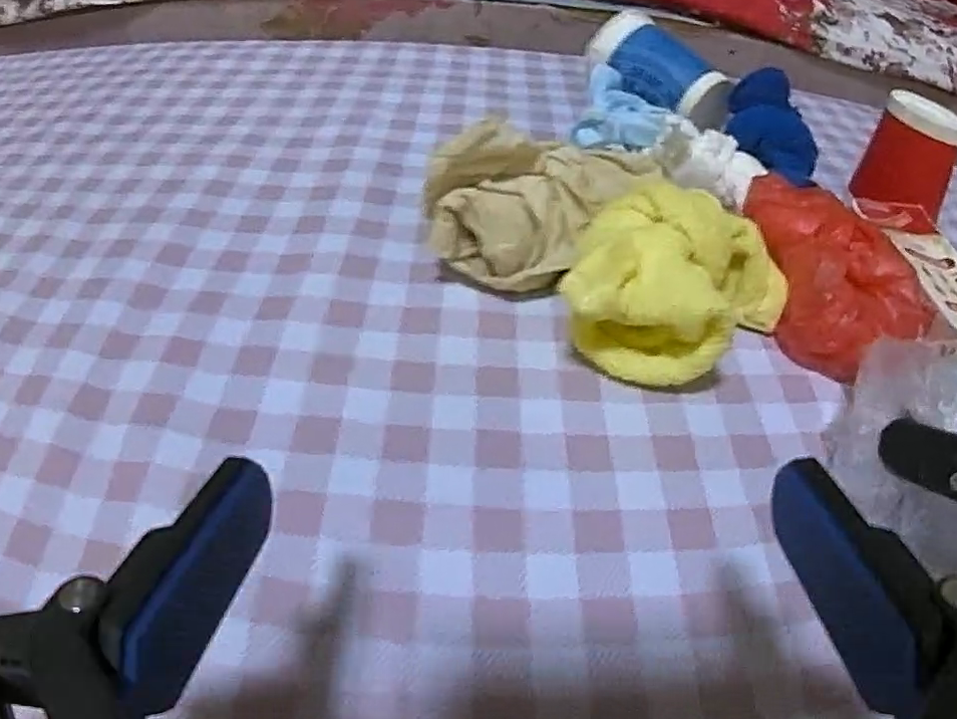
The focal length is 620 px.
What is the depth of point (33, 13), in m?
0.47
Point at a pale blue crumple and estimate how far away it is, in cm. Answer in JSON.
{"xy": [621, 120], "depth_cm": 33.4}
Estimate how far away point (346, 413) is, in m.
0.19
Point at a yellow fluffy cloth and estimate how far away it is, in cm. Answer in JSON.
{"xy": [665, 278], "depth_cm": 20.1}
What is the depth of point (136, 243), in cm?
24.3
